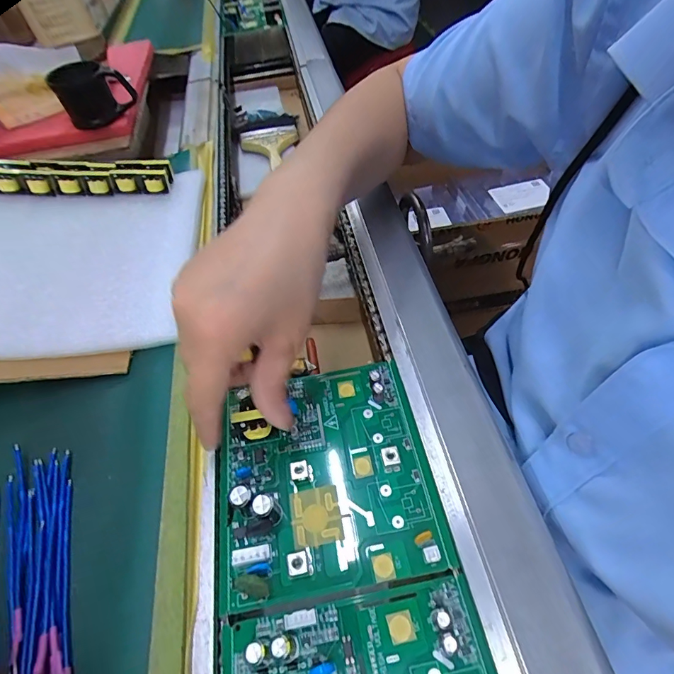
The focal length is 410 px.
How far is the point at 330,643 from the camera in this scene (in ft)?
0.636

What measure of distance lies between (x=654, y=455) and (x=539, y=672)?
0.105 m

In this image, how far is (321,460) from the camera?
9.78 inches

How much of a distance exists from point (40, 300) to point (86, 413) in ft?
0.322

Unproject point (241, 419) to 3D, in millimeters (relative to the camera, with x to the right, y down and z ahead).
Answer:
(-58, 50, 247)

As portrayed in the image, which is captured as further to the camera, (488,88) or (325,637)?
(488,88)

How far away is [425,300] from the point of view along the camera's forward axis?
0.309 m

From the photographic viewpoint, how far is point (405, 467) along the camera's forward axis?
9.52 inches

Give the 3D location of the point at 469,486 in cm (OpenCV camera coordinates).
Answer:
(7.3, 8.2, 22.5)

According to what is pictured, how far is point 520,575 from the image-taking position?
0.640 feet

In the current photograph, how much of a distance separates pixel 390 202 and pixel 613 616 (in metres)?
0.345

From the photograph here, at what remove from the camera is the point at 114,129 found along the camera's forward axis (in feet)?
1.621

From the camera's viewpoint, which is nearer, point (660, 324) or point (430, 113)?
point (660, 324)

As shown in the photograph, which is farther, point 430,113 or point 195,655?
point 430,113

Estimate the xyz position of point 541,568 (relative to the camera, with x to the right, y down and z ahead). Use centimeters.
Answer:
(9.8, 11.1, 19.6)

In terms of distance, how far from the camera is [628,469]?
19.1 cm

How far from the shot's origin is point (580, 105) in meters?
0.219

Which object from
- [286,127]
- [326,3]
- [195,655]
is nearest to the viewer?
[195,655]

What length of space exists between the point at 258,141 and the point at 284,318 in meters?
0.562

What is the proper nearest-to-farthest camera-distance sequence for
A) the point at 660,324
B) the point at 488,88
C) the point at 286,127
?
the point at 660,324
the point at 488,88
the point at 286,127

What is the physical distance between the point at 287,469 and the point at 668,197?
22.3 cm

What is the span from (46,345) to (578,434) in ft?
1.098

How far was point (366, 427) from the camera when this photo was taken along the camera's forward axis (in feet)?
0.852
